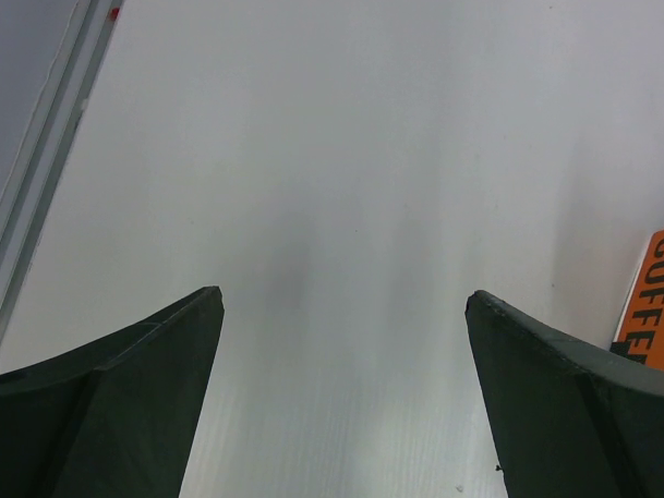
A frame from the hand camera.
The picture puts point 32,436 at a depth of 6.2 cm.
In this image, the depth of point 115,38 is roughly 31.6 cm.
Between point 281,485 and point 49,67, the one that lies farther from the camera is point 49,67.
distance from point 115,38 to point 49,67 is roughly 5.8 cm
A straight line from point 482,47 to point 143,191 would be 27.3 cm long.
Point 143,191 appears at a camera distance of 28.9 cm.
